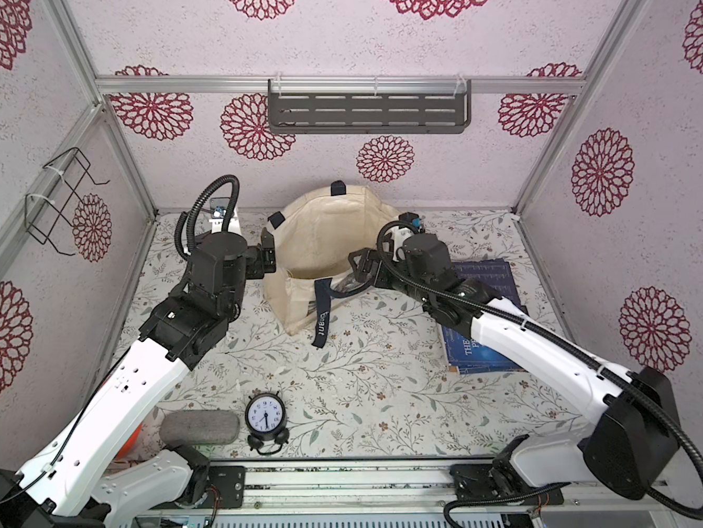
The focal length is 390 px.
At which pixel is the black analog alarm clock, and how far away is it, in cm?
(265, 412), 81.7 cm
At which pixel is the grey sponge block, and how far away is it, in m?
(206, 428), 0.792 m
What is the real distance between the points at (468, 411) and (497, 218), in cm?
62.8
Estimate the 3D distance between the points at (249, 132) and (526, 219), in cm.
92.2
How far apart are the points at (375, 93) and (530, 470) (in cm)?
82.5
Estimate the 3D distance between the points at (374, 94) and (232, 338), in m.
0.690
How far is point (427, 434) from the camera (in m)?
0.823
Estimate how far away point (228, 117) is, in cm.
102.9
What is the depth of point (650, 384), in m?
0.430
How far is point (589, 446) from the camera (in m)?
0.470
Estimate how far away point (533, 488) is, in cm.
62.2
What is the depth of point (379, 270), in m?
0.701
